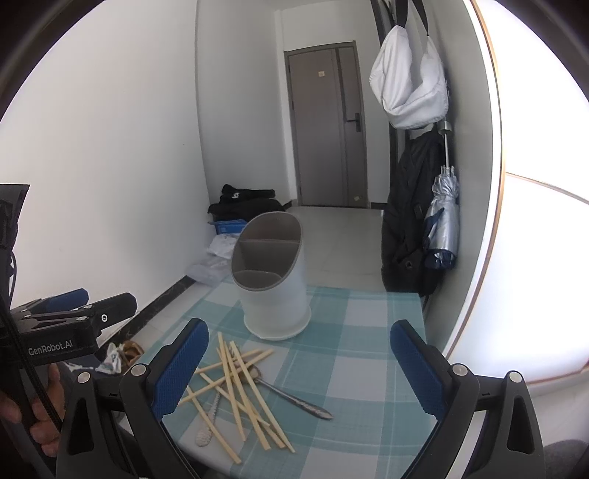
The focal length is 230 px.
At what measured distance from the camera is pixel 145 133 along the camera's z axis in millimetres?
837

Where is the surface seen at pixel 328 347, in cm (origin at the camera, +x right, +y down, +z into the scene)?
(4.1, 13.9, 32.5)

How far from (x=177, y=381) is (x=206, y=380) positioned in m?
0.249

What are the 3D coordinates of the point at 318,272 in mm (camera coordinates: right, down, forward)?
(104, 93, 1340)

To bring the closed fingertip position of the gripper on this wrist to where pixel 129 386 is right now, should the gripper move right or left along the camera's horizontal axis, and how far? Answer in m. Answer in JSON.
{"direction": "left", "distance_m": 0.059}

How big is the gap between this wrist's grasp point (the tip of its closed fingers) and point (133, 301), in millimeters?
129

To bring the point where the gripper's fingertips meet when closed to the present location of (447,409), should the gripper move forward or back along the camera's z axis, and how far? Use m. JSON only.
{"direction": "back", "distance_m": 0.083}

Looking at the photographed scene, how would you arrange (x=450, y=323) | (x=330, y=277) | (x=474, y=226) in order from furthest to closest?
(x=330, y=277)
(x=450, y=323)
(x=474, y=226)

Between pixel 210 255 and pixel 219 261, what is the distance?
0.482 ft

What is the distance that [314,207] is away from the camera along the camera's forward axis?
2.609 metres

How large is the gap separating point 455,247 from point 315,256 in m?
1.141

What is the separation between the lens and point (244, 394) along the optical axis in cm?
24.1

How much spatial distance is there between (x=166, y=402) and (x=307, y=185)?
2724 millimetres

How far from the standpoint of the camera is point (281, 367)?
0.296 metres

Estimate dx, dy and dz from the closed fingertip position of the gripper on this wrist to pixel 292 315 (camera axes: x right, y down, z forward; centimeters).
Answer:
(-1.4, 5.2, 20.2)

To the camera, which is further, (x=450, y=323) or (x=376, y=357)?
(x=450, y=323)

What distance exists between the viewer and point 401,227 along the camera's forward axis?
509 millimetres

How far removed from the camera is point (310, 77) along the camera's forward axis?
1978mm

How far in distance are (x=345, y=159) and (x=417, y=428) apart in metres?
2.527

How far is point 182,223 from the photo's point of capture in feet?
3.920

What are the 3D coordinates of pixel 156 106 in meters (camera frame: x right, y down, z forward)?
(-0.782, -0.812, 0.840)

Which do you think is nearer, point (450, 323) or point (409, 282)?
point (450, 323)

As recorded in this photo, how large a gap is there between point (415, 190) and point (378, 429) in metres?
0.471

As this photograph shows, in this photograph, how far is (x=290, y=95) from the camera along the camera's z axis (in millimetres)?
2134

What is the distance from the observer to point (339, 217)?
2.235m

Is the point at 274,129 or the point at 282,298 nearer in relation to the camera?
the point at 282,298

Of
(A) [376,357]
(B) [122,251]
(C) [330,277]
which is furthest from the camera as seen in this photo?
(C) [330,277]
